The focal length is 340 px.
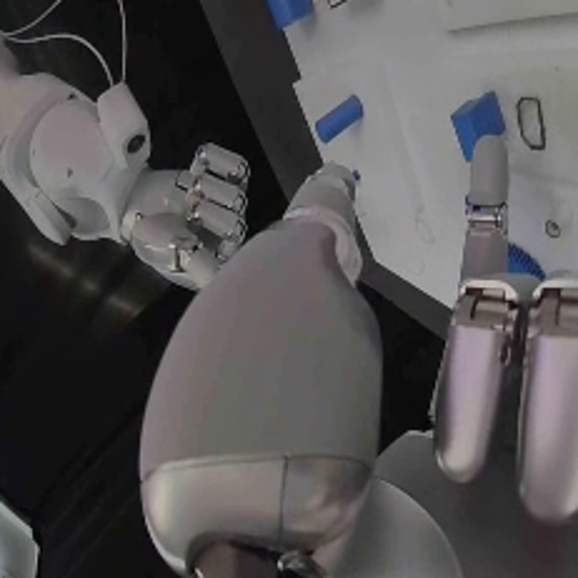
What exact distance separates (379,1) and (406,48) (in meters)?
0.032

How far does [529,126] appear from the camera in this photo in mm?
122

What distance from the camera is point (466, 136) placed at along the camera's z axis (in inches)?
5.20

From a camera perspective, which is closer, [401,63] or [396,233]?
[401,63]

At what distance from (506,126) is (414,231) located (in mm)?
157

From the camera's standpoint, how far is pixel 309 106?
31.9 centimetres

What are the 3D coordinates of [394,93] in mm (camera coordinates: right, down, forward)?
(69, -111, 215)

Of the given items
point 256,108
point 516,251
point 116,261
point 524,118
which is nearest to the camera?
point 524,118

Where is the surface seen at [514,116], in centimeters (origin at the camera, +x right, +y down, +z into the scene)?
(10.3, -6.7, 12.7)

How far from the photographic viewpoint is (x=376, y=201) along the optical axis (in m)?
0.305

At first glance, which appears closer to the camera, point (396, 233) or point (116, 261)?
point (396, 233)

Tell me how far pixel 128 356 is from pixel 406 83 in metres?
1.381

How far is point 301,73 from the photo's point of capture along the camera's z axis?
326 mm

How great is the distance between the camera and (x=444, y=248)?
0.261m

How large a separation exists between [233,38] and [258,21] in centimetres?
12.9

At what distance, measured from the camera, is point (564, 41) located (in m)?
0.090

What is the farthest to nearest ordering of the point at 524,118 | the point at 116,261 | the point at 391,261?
the point at 116,261
the point at 391,261
the point at 524,118

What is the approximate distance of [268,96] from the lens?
459mm

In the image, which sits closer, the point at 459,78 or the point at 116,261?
the point at 459,78

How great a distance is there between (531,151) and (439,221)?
12.0 centimetres

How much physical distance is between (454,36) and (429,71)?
31mm

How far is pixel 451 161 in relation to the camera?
198 millimetres

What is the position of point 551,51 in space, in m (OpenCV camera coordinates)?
(0.103, -0.081, 0.096)
